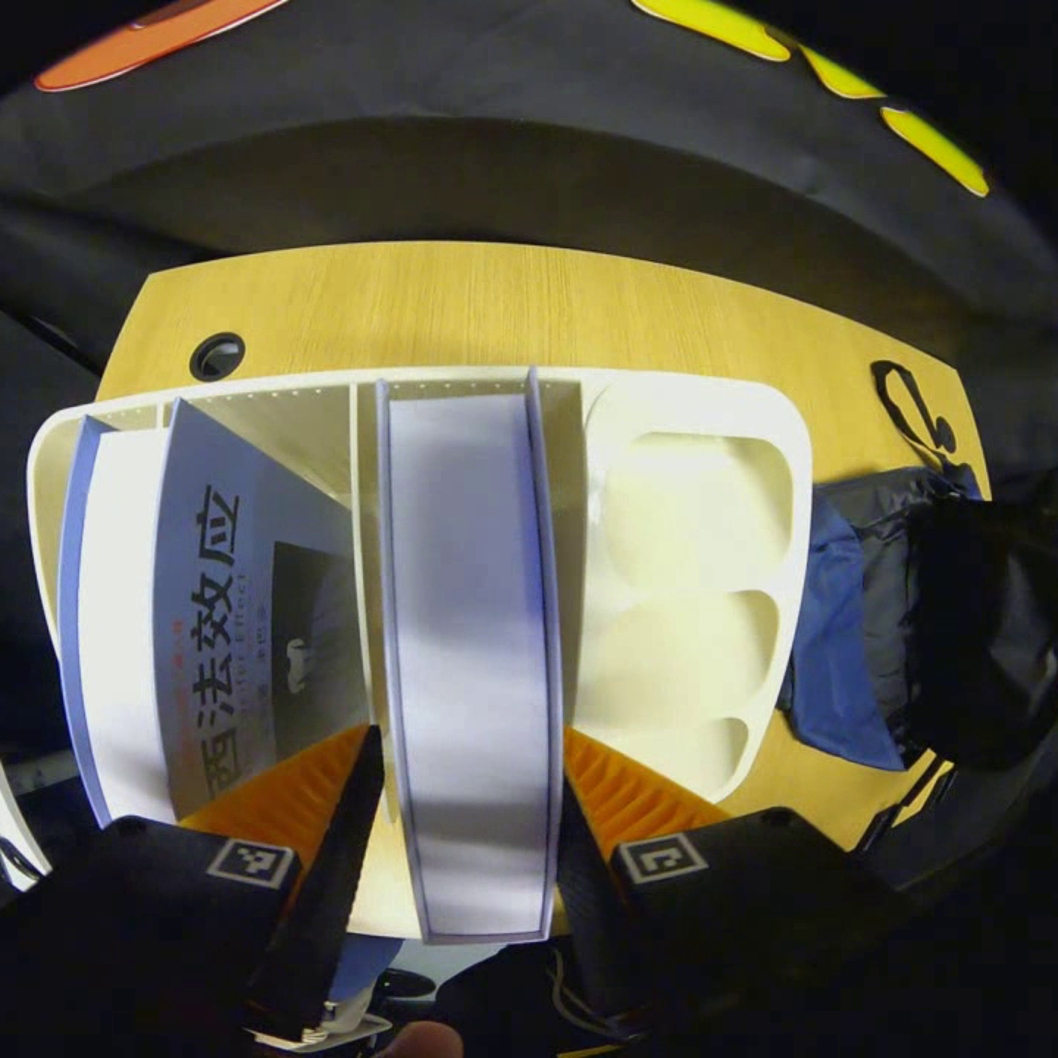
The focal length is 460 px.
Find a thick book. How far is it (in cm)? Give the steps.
Pixel: (470, 648)
Endpoints: (384, 664), (560, 653)
Size in pixels = √((560 - 384)² + (664 - 653)²) = 176 px
Actual size ≈ 4.0 cm
Distance from the camera = focal length · actual size / size in pixels = 460 · 4.0 / 176 = 10.5 cm
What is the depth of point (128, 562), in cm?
9.1
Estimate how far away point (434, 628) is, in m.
0.10
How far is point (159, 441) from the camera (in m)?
0.10
